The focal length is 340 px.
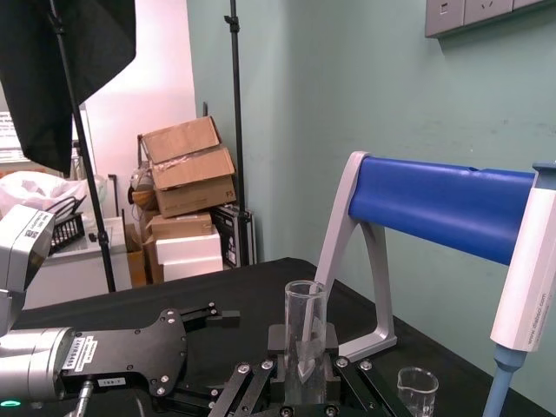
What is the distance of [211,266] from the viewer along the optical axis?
1.75 meters

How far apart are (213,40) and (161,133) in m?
0.71

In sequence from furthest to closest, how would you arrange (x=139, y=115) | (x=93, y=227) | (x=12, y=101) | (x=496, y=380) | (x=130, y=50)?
1. (x=139, y=115)
2. (x=93, y=227)
3. (x=130, y=50)
4. (x=12, y=101)
5. (x=496, y=380)

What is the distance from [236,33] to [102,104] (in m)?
1.70

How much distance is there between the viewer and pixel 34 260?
8.35 inches

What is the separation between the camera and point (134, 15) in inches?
42.01

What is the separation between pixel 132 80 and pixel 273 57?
1.39 metres

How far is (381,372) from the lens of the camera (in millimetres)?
437

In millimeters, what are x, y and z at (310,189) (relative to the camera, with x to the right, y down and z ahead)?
(107, -89, 1263)

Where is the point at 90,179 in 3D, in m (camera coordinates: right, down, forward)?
(-0.566, -0.103, 1.010)

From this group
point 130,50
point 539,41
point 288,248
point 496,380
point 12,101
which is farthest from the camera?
point 288,248

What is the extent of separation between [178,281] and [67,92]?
2.314 feet

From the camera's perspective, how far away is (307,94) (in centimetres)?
119.4

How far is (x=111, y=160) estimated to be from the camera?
7.850ft

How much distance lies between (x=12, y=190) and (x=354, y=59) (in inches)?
47.32

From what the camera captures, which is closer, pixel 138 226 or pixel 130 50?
pixel 130 50

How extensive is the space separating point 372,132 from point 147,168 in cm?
138.0

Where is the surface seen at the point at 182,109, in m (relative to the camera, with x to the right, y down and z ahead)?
(-0.725, -0.761, 2.491)

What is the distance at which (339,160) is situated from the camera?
108.3 centimetres

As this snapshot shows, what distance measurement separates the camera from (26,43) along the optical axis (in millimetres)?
891

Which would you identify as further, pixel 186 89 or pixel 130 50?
pixel 186 89

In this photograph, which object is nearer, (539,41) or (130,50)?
(539,41)

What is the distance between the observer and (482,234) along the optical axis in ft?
0.87
